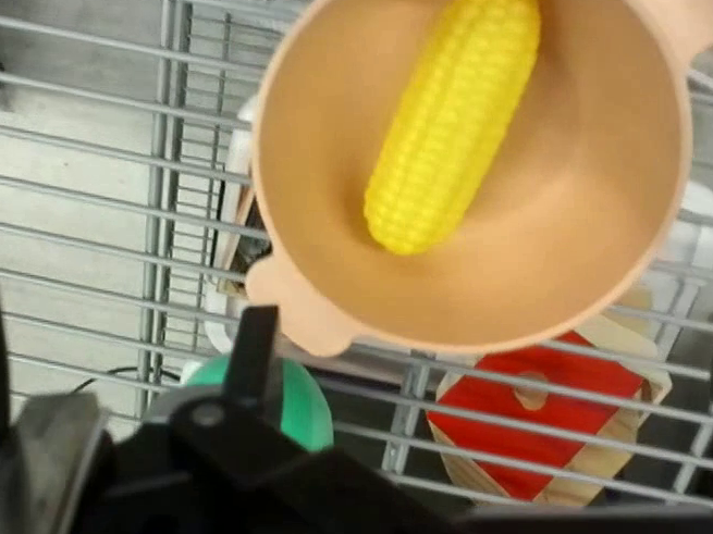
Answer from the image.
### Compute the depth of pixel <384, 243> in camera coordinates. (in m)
That's 0.274 metres.

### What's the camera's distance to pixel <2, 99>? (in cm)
Its depth is about 106.4 centimetres.

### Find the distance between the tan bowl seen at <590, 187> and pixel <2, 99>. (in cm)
Just about 99.3 centimetres.

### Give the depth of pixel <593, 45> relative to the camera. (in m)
Its depth is about 0.226 metres.

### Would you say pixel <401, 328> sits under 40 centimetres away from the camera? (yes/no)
Yes

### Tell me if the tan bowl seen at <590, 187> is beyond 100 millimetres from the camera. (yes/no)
Yes

